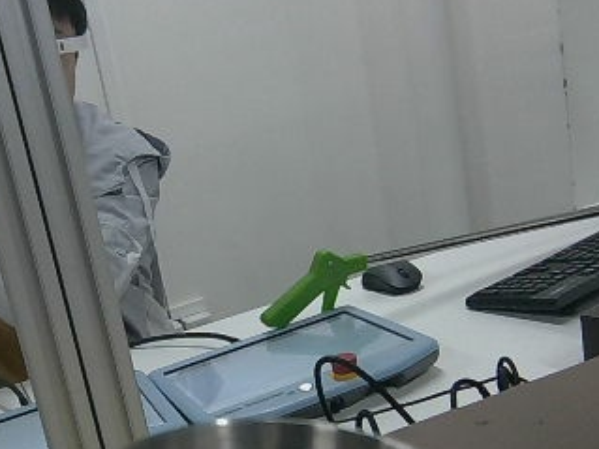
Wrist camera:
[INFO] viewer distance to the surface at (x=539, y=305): 1.12 m
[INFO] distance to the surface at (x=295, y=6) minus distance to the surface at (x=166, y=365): 1.60 m
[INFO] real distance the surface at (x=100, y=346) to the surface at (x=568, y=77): 1.98 m
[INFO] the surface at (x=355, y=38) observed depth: 2.79 m
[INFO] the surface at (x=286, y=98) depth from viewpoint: 2.72 m
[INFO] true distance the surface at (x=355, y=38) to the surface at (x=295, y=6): 0.22 m
